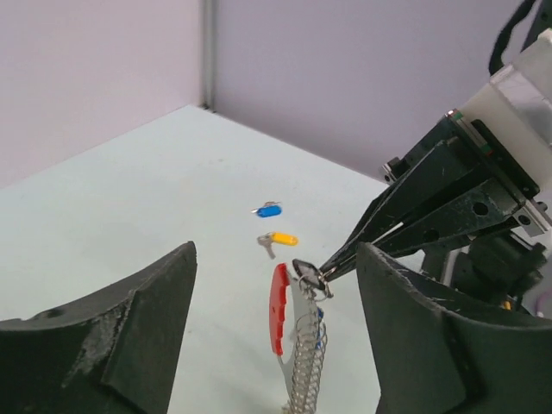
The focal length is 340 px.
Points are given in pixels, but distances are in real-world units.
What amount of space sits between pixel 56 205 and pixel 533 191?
67.2 centimetres

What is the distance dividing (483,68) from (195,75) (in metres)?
0.69

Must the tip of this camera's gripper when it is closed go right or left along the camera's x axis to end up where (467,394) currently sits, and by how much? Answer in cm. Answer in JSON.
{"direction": "right", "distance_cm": 3.9}

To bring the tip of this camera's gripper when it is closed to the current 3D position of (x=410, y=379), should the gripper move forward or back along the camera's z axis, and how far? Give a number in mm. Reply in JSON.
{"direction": "back", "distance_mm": 59}

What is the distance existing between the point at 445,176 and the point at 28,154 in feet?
2.34

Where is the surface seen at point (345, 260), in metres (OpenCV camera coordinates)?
(0.045, 0.035, 0.230)

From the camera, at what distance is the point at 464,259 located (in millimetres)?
549

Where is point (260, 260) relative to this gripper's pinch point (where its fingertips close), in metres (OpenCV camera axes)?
(-0.030, 0.066, 0.407)

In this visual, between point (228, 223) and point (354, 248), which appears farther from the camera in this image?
point (228, 223)

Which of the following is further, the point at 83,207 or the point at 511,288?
the point at 83,207

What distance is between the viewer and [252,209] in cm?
64.9

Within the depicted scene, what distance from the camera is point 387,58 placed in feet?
2.31

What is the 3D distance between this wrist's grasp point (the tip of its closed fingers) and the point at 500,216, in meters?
0.12

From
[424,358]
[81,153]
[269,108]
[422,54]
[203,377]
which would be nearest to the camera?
[424,358]

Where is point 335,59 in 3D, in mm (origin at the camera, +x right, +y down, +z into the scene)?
(129, -341, 760)

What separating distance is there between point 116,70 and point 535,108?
0.76m

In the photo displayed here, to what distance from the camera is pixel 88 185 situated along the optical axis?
25.21 inches

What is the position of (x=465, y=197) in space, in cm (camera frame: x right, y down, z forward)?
(9.9, -0.7, 17.7)

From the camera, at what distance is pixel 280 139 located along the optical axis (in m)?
0.95

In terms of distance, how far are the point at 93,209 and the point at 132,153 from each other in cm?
18.4

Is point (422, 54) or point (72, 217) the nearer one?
point (72, 217)

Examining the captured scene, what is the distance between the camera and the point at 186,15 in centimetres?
80.5

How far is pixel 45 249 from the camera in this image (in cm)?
51.9

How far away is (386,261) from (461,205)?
0.09 metres

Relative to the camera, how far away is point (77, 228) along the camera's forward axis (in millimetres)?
558

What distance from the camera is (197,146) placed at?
0.79m

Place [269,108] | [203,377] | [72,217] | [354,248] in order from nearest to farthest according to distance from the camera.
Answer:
[354,248]
[203,377]
[72,217]
[269,108]
